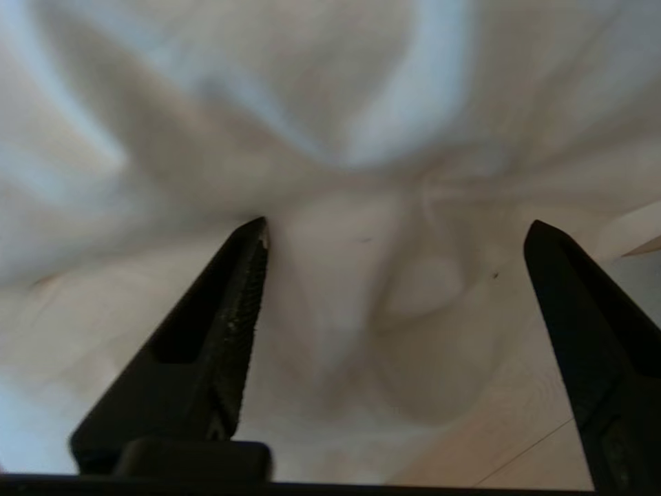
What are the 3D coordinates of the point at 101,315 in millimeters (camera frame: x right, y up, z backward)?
(-76, -22, -153)

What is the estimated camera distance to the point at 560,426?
0.637 meters

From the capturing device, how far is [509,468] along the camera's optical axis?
2.318ft

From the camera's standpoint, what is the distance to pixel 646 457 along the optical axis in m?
0.069

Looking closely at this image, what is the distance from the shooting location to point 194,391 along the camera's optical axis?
77 millimetres

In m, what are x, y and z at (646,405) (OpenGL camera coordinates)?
(0.053, -0.027, -0.072)

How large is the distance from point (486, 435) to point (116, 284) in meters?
0.699

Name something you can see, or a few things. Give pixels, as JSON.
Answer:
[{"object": "duvet", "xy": [357, 137]}]

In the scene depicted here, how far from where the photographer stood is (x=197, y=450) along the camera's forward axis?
0.205 ft

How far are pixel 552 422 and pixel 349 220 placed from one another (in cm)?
66.3

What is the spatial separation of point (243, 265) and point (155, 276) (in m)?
0.055

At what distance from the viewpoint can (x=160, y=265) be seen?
0.490 feet

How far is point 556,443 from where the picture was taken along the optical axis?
64.5 cm

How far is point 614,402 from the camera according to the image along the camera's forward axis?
79mm

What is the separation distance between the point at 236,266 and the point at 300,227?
3.1 centimetres
